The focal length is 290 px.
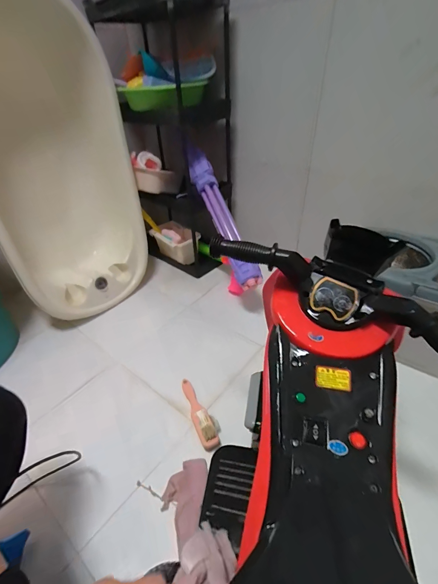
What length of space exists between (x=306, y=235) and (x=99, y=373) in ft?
2.693

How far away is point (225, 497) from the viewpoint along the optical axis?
1.623ft

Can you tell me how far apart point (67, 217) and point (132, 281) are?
458 millimetres

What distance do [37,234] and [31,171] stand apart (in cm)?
33.3

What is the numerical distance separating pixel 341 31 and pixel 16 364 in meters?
1.194

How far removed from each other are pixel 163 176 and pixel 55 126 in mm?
337

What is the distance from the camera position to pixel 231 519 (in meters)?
0.465

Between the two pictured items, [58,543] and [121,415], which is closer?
[58,543]

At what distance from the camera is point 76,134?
0.882 meters

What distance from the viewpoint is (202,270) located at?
1133mm

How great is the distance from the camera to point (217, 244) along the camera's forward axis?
41.1 cm

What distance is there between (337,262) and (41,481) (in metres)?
0.695

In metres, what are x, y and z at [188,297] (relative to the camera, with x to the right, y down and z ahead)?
(-0.107, 0.020, 1.033)

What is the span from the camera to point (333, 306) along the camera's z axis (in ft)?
1.275

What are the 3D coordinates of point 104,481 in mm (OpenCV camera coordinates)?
(-231, 381, 584)

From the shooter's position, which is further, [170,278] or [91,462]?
[170,278]

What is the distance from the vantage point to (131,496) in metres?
0.563

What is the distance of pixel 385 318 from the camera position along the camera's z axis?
1.205ft

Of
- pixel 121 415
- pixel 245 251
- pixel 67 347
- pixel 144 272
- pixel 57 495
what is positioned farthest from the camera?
pixel 144 272

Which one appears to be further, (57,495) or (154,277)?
(154,277)

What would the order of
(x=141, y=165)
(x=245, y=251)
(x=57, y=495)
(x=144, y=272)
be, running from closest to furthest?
(x=245, y=251) < (x=57, y=495) < (x=141, y=165) < (x=144, y=272)

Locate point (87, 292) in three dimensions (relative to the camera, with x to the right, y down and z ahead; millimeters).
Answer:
(-423, 2, 927)

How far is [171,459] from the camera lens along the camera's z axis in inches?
24.01
